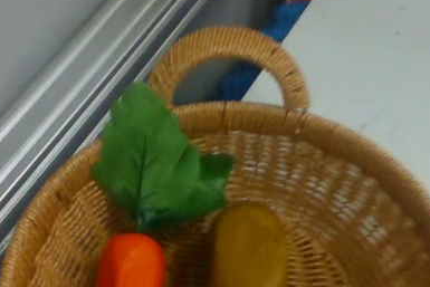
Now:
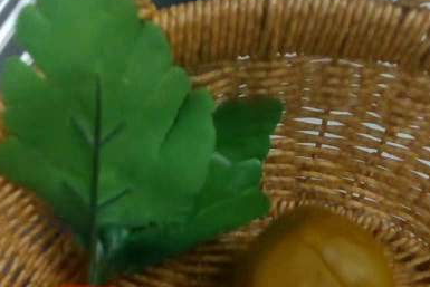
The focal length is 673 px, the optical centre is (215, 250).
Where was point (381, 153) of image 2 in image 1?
[285, 186]
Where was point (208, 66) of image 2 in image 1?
[197, 135]
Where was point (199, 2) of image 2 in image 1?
[193, 104]
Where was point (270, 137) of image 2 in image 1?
[228, 177]
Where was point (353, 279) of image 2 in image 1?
[262, 223]
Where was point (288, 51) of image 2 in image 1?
[235, 130]
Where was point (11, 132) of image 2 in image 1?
[103, 158]
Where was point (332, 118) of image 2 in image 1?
[259, 167]
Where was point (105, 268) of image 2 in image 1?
[143, 230]
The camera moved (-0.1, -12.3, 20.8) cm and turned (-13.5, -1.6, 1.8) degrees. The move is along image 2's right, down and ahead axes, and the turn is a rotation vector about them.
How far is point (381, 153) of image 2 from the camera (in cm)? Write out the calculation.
In image 1: (285, 186)
Lens distortion: small
Without the rotation = (285, 186) rotated by (13.5, 1.6, -1.8) degrees = (304, 16)
Disparity in y = 16 - 153 = -137 px
Pixels from centre = 16 - 250 = -234 px
Depth = (focal length · move down - pixels from centre · move ahead) / disparity = (673 · (-12.3) - (-234) · 20.8) / (-137) = (-8277.9 - (-4867.2)) / (-137) = -3410.7 / (-137) = 24.9 cm
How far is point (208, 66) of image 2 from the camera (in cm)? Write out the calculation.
In image 1: (197, 135)
Lens distortion: small
Without the rotation = (197, 135) rotated by (13.5, 1.6, -1.8) degrees = (209, -38)
Disparity in y = -38 - 66 = -104 px
Pixels from centre = -38 - 250 = -288 px
Depth = (focal length · move down - pixels from centre · move ahead) / disparity = (673 · (-12.3) - (-288) · 20.8) / (-104) = (-8277.9 - (-5990.4)) / (-104) = -2287.5 / (-104) = 22.0 cm
